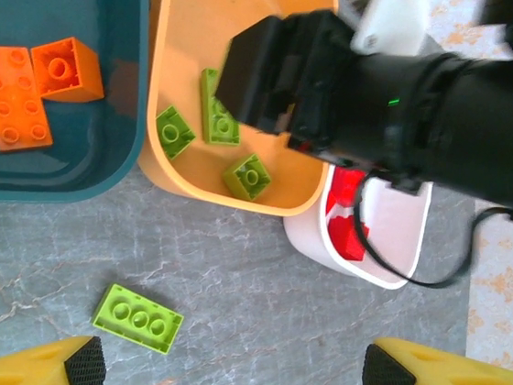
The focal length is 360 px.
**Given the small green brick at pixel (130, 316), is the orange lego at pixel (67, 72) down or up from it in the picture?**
Up

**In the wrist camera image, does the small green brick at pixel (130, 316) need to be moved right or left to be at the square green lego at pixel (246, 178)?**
Right

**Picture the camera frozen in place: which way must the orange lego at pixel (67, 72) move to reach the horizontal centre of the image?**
Right

